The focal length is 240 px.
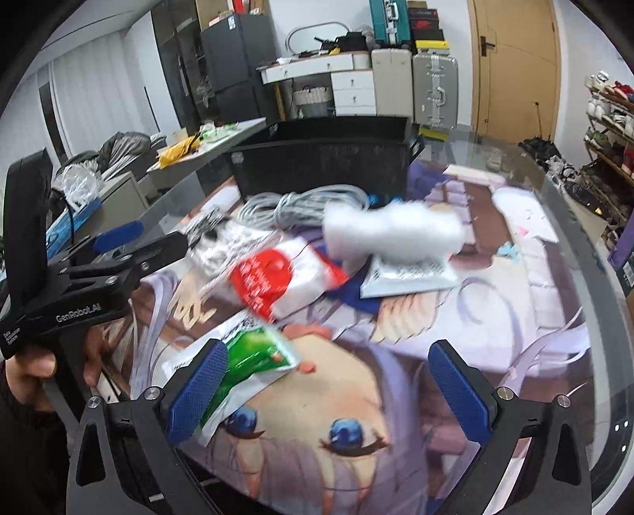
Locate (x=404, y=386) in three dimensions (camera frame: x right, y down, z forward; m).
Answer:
(0.041, 0.060, 0.116)

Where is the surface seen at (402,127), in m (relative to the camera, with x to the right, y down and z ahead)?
(0.084, -0.170, 0.234)

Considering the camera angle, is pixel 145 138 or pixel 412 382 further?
pixel 145 138

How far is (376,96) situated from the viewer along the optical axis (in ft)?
4.97

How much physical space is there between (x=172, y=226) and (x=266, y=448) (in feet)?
1.09

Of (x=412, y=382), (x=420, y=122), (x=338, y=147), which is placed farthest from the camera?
(x=420, y=122)

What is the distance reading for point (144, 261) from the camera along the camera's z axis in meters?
0.11

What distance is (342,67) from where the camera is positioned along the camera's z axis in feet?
4.55

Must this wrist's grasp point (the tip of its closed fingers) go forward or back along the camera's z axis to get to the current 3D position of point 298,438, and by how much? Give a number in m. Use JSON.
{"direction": "back", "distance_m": 0.025}

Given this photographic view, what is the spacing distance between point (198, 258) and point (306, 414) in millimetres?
145

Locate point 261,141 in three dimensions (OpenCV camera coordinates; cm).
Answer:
(-8.2, -16.2, 25.6)

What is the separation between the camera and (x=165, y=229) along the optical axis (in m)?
0.30

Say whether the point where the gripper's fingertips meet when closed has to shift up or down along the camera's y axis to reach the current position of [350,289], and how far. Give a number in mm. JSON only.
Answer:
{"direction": "up", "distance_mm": 26}

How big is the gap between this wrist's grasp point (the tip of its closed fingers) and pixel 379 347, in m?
0.03

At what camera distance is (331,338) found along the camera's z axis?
5.63 inches

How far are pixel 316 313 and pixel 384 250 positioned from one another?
6.0 cm

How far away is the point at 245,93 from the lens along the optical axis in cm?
171.5

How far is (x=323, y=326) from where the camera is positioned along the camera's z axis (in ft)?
0.49

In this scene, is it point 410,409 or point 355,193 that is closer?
point 410,409

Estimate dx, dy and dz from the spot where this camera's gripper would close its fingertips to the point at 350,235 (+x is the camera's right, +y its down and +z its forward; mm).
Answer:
(12, -61, 19)

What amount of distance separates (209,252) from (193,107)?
3.02 metres

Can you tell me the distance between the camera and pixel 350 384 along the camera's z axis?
12.2 centimetres

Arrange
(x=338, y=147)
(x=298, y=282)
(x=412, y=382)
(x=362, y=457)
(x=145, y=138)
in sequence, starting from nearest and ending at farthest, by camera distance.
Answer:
(x=362, y=457) → (x=412, y=382) → (x=298, y=282) → (x=338, y=147) → (x=145, y=138)

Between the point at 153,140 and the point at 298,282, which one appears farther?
the point at 153,140

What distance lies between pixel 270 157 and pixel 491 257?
21.3 cm

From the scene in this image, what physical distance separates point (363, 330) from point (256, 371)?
67mm

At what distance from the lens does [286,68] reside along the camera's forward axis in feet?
4.87
